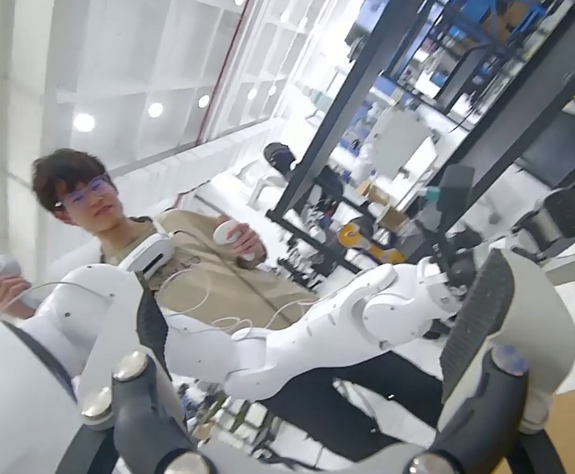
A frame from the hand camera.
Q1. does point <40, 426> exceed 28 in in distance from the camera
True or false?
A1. false

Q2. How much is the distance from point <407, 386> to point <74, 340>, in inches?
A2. 32.9 in

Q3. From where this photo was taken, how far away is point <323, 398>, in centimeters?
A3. 88.1 cm

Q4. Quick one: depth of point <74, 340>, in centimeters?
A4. 42.2 cm

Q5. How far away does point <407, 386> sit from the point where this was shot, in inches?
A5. 36.2 in

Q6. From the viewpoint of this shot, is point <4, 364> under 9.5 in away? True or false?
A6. false

